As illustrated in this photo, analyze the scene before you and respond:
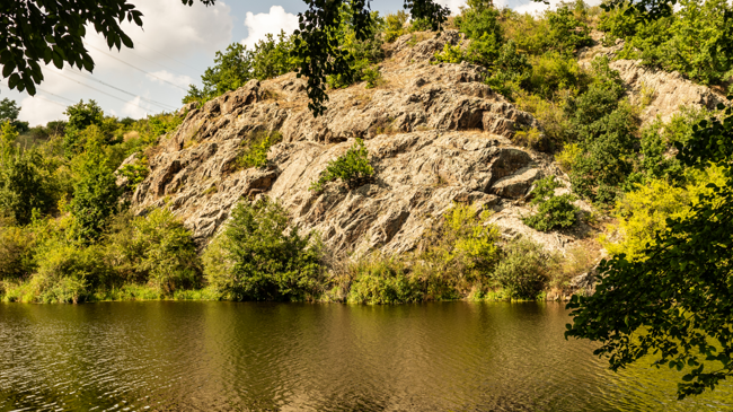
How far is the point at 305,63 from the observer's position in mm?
5793

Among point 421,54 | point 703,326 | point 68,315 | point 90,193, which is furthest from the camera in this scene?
point 421,54

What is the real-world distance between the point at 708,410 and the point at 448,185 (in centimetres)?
3540

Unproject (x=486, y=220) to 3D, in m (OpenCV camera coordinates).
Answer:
(9.89, 1.24, 42.84)

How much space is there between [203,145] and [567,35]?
1820 inches

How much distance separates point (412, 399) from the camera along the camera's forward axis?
13.4 metres

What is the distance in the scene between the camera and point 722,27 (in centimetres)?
616

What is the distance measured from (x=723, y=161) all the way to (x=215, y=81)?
65.6 m

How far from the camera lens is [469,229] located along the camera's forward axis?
41.1m

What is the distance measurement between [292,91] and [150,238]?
2177 centimetres

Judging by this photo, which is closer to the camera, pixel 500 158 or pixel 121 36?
pixel 121 36

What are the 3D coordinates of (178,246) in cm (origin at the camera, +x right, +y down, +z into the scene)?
(-1533, 348, 4588)

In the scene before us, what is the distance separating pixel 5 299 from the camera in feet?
139

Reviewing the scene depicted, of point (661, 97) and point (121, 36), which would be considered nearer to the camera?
point (121, 36)

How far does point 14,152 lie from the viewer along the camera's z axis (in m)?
58.6

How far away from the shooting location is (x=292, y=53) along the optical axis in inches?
215

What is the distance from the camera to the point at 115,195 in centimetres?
5243

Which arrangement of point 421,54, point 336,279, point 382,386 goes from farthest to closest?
point 421,54
point 336,279
point 382,386

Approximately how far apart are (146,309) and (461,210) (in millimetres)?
23754

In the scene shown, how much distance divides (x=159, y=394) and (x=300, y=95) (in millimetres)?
45487

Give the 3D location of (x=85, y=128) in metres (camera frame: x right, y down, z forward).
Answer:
(-33.83, -9.23, 69.36)

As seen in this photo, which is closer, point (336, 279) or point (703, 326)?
point (703, 326)

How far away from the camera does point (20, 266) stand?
44.9 m
